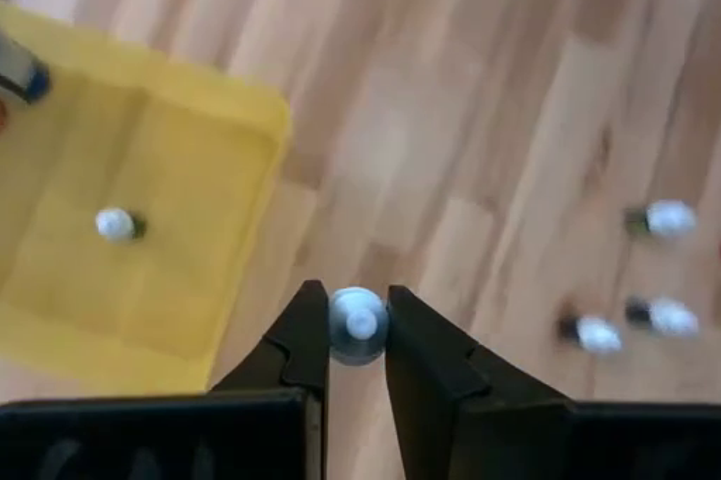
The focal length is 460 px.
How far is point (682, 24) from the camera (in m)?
0.338
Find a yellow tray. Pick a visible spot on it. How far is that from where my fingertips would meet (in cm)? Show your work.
Where the fingertips would meet: pixel (369, 310), depth ≈ 11.0 cm
Yellow tray: pixel (152, 137), depth ≈ 31.5 cm
Forward = object depth - fingertip depth = 31.5 - 11.0 = 20.5 cm
Right of the fingertips ≈ -13.1 cm
Down from the fingertips ≈ -8.4 cm
Straight-line distance = √(forward² + right² + down²) = √(20.5² + (-13.1)² + (-8.4)²) = 25.7 cm
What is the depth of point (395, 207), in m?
0.320
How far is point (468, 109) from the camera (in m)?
0.327
